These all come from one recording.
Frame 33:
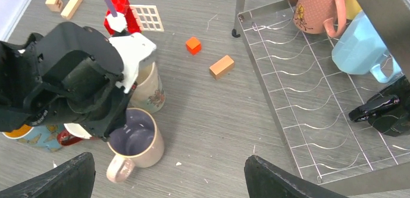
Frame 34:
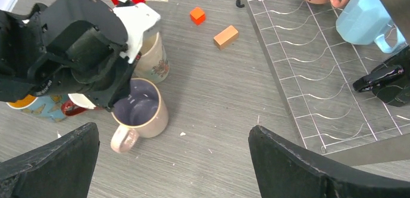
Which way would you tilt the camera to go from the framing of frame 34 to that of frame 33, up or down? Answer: Up.
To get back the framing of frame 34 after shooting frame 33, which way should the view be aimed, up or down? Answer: Down.
